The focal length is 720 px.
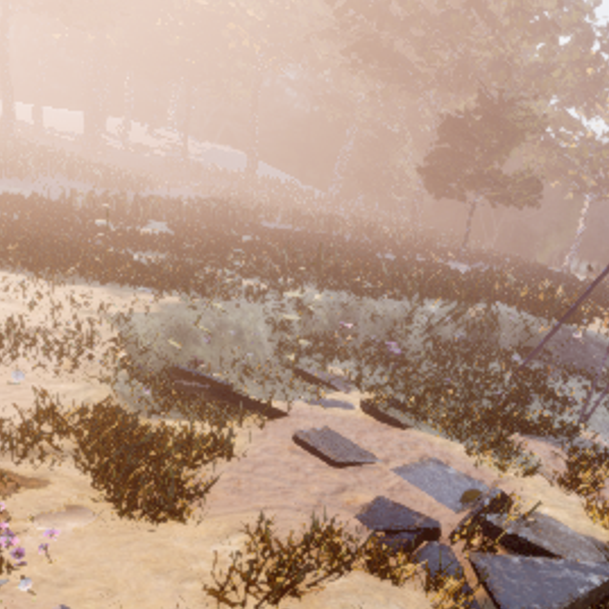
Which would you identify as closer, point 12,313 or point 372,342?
point 12,313

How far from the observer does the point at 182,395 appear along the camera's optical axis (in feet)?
43.1

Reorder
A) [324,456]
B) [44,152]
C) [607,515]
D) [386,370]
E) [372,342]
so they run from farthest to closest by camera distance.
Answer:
[44,152], [372,342], [386,370], [324,456], [607,515]

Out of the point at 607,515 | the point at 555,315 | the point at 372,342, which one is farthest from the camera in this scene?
the point at 555,315

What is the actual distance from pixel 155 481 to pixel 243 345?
7682 mm

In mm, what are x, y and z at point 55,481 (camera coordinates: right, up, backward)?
(-2870, -2143, -8859)

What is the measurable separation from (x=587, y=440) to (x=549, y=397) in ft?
9.21

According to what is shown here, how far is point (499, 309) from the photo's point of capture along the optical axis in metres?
24.5

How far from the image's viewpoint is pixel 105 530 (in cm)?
779

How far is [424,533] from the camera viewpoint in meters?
8.90

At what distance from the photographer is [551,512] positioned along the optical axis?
1025cm

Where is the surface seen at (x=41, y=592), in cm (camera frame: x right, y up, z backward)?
(-230, -258, -652)

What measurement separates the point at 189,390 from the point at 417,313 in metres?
9.66

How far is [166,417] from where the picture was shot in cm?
1246

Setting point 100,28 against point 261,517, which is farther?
point 100,28

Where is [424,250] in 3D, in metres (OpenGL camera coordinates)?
(7.14, 2.91, -42.72)

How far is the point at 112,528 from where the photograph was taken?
25.6 ft

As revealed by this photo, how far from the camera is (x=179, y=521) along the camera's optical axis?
7974 millimetres

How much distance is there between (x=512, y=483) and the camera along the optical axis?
444 inches

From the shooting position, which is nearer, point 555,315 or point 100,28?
point 555,315

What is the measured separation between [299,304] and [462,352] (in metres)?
4.80

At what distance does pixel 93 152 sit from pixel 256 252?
146 feet

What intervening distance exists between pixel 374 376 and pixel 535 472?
6.03 m
